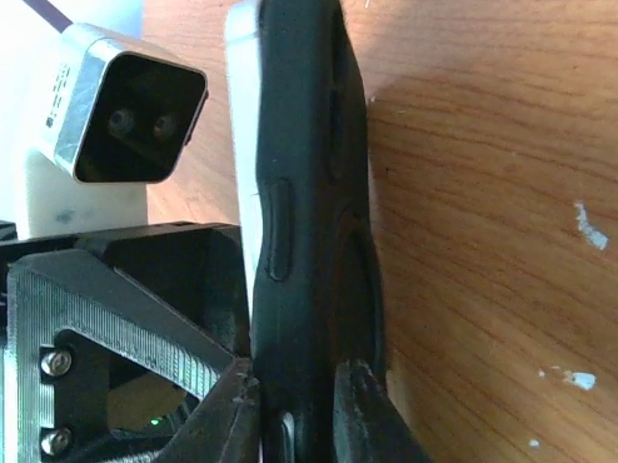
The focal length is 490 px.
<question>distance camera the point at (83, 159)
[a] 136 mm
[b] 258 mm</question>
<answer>a</answer>
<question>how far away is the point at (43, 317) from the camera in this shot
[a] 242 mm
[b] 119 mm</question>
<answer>b</answer>
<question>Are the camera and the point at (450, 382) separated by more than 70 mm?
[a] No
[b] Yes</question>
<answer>b</answer>
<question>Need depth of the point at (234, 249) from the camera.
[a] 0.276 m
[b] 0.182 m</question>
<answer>b</answer>
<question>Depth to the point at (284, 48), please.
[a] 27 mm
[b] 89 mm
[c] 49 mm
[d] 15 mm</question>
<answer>b</answer>
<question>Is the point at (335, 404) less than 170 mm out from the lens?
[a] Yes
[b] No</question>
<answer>a</answer>
